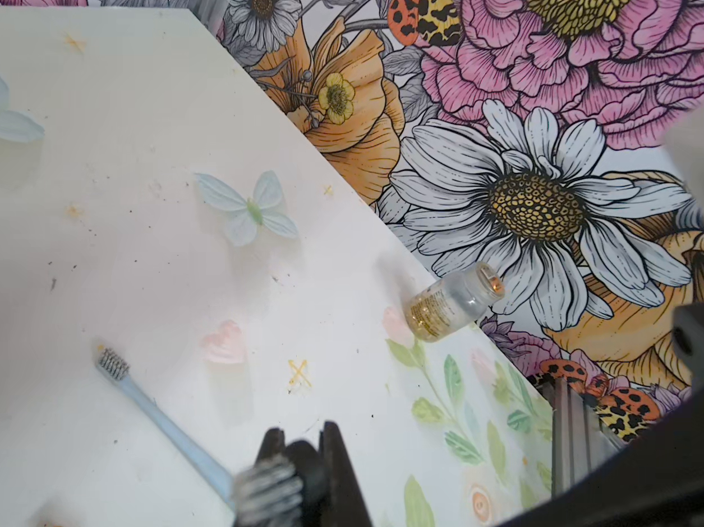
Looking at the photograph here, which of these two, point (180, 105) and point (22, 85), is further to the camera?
point (180, 105)

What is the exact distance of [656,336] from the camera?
519 millimetres

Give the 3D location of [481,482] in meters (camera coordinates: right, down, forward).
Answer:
(0.118, 0.192, 0.390)

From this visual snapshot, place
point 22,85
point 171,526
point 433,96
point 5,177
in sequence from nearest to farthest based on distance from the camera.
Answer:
point 171,526 → point 5,177 → point 22,85 → point 433,96

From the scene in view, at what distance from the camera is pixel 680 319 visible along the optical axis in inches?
4.82

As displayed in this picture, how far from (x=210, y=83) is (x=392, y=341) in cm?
35.9

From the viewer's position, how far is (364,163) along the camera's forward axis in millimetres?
564

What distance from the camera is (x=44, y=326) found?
8.50 inches

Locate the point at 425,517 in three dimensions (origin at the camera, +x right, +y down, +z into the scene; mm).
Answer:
(56, 192, 330)

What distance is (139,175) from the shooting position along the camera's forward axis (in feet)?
1.025

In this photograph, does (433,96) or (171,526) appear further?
(433,96)

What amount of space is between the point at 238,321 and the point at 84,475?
13.7 centimetres

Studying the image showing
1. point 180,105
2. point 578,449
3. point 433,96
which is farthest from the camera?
point 578,449

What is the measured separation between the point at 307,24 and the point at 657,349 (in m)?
0.594

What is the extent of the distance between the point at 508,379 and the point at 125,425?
43.8 cm

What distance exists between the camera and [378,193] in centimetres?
57.9

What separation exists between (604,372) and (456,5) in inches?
18.98

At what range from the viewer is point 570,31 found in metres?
0.405

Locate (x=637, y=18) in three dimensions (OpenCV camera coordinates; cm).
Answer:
(26.7, -21.9, 38.3)

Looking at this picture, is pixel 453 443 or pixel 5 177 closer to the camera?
pixel 5 177

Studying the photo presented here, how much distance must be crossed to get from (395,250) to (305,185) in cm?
14.2

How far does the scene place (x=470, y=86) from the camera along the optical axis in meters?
0.463

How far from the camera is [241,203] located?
14.68 inches
